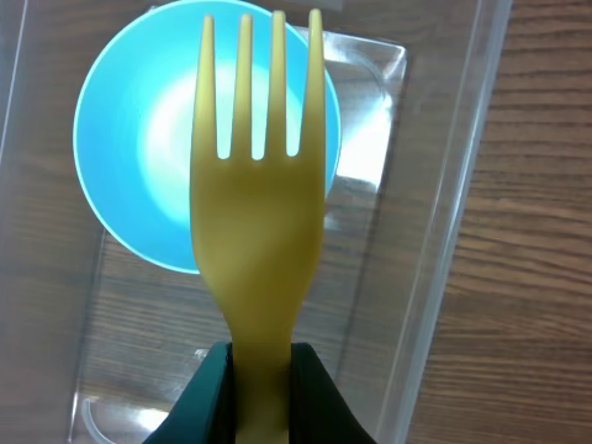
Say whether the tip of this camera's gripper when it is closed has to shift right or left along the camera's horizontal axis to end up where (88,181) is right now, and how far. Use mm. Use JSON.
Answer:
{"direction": "left", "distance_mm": 85}

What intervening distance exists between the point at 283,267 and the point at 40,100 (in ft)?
0.518

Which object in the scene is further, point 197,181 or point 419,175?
point 419,175

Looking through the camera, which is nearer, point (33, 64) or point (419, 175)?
point (33, 64)

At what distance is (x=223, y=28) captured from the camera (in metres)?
0.179

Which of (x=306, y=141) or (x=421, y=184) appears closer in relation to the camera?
(x=306, y=141)

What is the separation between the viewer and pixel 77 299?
0.244 m

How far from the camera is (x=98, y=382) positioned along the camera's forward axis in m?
0.249

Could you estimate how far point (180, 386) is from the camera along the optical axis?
0.246 meters

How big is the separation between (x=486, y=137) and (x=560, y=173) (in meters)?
0.043

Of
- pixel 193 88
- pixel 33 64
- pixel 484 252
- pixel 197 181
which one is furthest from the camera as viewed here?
pixel 484 252

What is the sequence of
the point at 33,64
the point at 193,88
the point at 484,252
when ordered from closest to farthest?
1. the point at 33,64
2. the point at 193,88
3. the point at 484,252

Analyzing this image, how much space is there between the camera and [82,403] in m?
0.250

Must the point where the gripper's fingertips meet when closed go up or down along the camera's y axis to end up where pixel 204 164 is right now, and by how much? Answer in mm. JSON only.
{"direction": "up", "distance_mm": 47}

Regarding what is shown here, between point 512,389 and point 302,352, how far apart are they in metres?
0.202

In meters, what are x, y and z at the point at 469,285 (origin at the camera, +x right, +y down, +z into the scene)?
(0.096, 0.035, 0.233)

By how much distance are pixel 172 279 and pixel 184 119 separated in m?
0.097

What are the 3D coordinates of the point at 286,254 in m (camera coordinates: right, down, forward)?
(-0.002, 0.007, 0.088)

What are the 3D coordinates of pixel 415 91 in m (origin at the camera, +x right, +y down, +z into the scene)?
(0.065, -0.072, 0.228)

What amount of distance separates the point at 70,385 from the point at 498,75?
319mm

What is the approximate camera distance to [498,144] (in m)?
0.227

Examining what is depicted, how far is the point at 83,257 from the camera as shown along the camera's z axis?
0.240 meters

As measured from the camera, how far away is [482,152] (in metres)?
0.228

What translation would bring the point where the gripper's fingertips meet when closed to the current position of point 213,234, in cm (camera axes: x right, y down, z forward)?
(-0.9, -3.2, -0.7)

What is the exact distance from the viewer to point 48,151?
0.186 metres

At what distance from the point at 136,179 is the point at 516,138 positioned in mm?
205

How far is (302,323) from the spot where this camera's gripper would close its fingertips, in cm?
14.7
